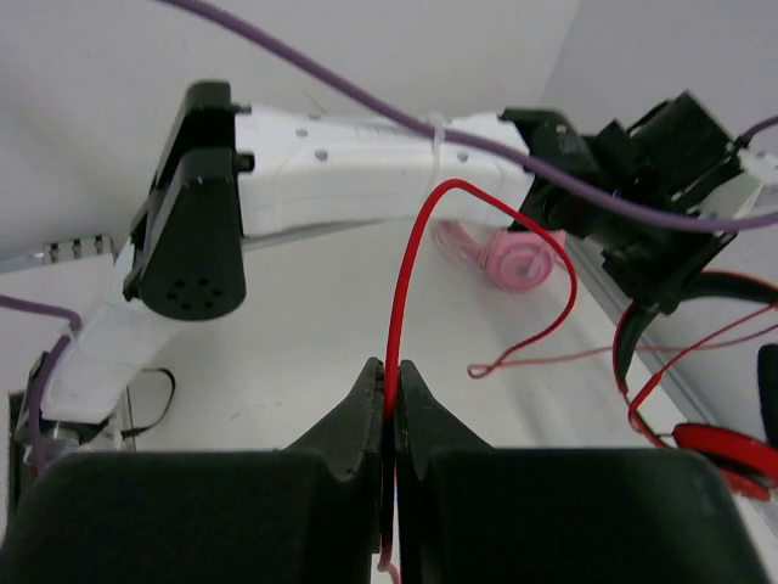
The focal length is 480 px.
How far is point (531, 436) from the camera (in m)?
0.623
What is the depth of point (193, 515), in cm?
3.0
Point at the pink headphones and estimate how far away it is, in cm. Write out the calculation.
Location: (517, 260)
Endpoints: (445, 251), (554, 267)
Apparent size = √((554 − 445)² + (267 − 251)²) = 110 px
True size ≈ 17.6 cm
Distance = focal length × true size / apparent size = 480 × 17.6 / 110 = 76.8 cm
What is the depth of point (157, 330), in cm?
34.7
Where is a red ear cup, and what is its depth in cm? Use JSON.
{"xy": [749, 455], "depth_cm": 35.3}
